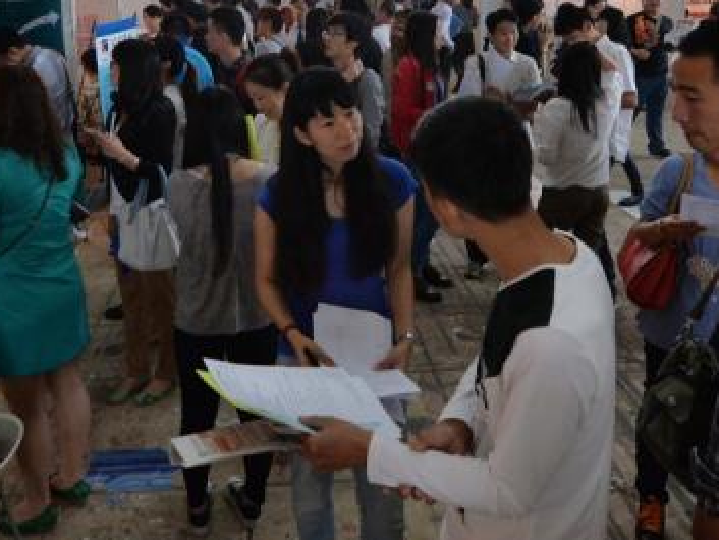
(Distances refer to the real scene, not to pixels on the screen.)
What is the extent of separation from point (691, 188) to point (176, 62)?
2.95 metres

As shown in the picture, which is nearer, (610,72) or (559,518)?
(559,518)

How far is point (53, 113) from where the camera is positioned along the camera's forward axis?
3.24 metres

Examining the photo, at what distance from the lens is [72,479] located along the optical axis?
12.0 ft

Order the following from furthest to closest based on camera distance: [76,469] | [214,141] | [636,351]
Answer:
[636,351] → [76,469] → [214,141]

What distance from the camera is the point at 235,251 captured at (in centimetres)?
311

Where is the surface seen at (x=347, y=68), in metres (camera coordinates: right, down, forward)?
(-0.06, -1.06, 5.32)

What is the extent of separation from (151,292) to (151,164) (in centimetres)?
70

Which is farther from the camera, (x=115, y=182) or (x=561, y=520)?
(x=115, y=182)

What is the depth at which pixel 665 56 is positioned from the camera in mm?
10042

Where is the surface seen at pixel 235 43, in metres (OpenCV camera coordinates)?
(-0.80, -1.46, 6.50)

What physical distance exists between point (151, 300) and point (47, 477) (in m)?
1.29

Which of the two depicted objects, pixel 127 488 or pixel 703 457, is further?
pixel 127 488

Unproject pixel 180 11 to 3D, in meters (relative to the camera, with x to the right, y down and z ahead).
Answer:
(-1.60, -2.30, 8.96)

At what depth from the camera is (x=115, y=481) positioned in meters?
3.83

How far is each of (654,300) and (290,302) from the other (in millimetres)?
1082

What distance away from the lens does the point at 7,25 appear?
6.30m

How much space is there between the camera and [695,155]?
294 centimetres

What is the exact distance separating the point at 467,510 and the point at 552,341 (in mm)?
370

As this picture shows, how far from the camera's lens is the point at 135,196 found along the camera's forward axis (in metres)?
4.20

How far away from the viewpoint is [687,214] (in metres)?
2.74

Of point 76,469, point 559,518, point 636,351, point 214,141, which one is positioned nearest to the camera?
point 559,518

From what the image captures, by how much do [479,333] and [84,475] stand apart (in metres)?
2.34
